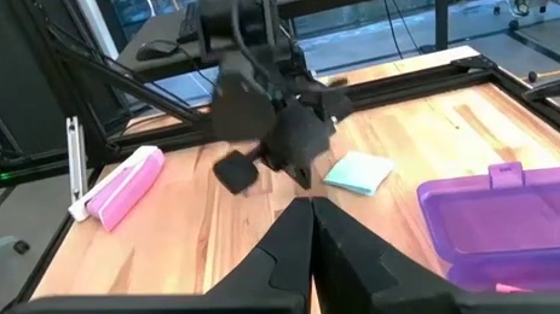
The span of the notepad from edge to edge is 74 mm.
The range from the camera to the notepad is 555 mm.
